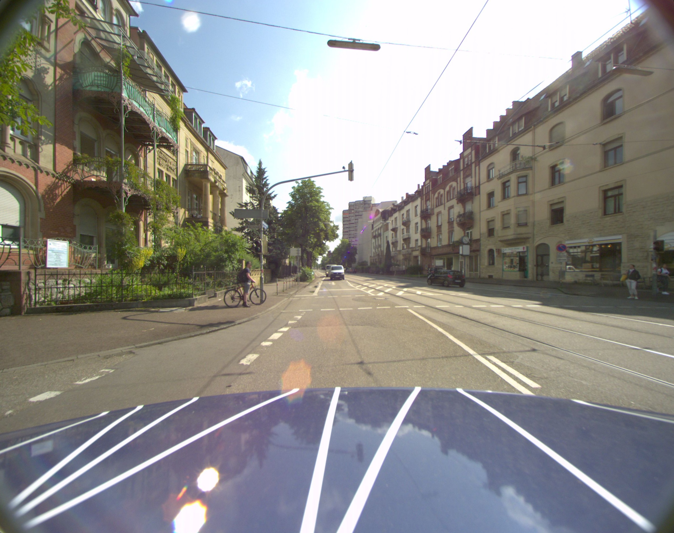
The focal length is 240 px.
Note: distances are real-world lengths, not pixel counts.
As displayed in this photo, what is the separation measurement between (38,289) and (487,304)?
51.8ft

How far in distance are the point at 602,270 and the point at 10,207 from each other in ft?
108

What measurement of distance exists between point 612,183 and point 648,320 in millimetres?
16599

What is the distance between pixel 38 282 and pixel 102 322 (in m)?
2.74

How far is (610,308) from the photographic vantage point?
9.18m

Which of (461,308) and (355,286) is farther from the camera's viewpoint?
(355,286)

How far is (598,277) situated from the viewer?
17810 millimetres

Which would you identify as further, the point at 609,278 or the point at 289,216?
the point at 289,216

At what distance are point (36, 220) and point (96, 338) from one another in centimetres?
738

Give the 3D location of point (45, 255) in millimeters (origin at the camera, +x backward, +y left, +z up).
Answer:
(-7618, 9415, 420)

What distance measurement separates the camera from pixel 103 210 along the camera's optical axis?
39.2 feet

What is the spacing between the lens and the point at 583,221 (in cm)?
1889

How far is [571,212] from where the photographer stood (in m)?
19.7

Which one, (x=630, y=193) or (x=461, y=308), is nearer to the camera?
(x=461, y=308)

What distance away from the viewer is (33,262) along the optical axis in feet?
28.9

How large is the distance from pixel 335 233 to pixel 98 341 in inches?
1855

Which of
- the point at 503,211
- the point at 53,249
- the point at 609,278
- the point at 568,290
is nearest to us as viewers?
the point at 53,249

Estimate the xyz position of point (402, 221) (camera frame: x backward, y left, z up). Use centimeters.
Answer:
(-5712, -1558, 1154)

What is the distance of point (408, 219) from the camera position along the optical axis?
168 ft

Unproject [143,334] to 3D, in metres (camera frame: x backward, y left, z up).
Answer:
(-6.09, 5.02, -1.67)

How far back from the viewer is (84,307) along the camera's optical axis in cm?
803

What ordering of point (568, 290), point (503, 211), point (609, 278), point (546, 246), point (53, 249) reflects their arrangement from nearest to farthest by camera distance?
point (53, 249) → point (568, 290) → point (609, 278) → point (546, 246) → point (503, 211)

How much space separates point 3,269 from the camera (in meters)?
7.94
